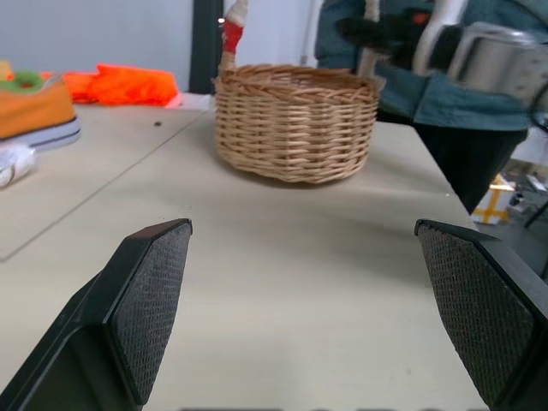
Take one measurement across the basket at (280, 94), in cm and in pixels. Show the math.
Actual span ≈ 19.0 cm
Endpoints: (214, 79), (375, 117)
Span in the image = √((375 - 214)² + (117 - 79)²) = 165 px
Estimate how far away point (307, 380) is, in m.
0.18
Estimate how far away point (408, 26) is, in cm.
34.4
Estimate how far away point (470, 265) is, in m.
0.08
